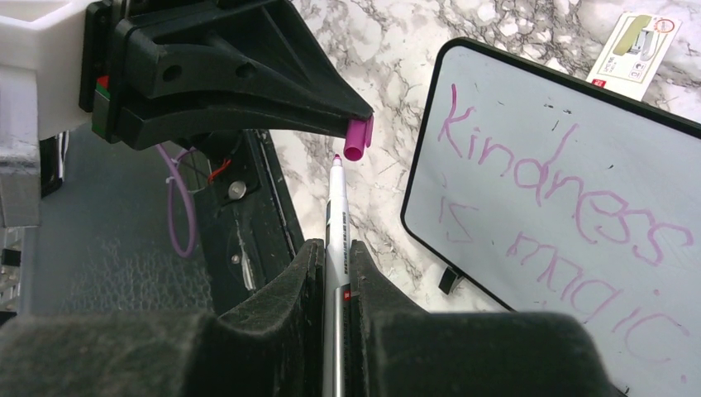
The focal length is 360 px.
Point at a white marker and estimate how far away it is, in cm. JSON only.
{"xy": [336, 207], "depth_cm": 15.9}
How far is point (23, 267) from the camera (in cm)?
64.0
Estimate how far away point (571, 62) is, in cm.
42.0
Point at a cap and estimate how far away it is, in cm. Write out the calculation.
Position in the image: (357, 137)
Edges: (345, 135), (371, 139)
Span in pixels = √((371 - 345)² + (139 - 135)²) = 26 px
True span ≈ 1.5 cm
Distance from the camera = focal length × true span / span in pixels = 360 × 1.5 / 26 = 20.8 cm
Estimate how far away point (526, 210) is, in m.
0.278
